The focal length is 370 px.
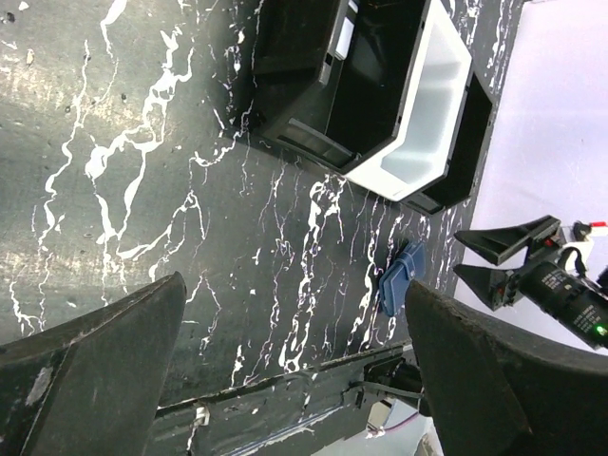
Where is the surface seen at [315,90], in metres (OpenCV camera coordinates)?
(0.013, -0.097, 0.259)

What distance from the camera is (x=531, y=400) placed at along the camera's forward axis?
0.061 meters

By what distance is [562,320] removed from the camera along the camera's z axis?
0.451m

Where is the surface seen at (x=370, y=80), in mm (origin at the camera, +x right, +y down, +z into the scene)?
(71, -145, 357)

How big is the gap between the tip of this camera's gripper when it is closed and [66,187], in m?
0.160

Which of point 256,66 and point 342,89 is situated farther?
point 342,89

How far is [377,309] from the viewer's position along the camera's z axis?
0.547 metres

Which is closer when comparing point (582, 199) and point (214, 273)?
point (214, 273)

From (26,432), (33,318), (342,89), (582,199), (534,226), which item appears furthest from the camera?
(582,199)

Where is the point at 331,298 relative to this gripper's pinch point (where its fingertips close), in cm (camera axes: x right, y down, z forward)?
(4.3, 6.4, 30.3)

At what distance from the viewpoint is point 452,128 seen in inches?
16.70

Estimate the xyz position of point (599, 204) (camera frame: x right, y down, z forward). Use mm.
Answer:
(566, -49, 688)

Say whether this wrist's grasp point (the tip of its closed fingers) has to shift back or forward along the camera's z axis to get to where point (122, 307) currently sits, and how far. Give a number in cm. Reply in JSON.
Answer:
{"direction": "back", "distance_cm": 4.9}

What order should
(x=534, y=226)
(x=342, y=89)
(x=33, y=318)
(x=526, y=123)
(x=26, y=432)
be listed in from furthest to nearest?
(x=526, y=123)
(x=534, y=226)
(x=342, y=89)
(x=33, y=318)
(x=26, y=432)

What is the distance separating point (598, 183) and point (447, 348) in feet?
2.640

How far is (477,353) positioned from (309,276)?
1.093ft

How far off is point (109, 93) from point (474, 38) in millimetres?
614

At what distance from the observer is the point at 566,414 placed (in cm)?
5.5

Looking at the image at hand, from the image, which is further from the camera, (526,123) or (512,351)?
(526,123)

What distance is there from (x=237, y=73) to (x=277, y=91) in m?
0.038

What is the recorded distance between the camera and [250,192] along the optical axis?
1.070 feet

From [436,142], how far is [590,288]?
0.263 meters

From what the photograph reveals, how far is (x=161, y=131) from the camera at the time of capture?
25.7 centimetres

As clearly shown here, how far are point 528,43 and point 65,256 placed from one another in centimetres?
94.7

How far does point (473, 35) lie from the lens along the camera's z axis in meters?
0.611

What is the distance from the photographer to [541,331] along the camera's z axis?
727 mm

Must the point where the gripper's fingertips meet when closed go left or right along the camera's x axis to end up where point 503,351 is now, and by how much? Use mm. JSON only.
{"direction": "right", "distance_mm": 42}
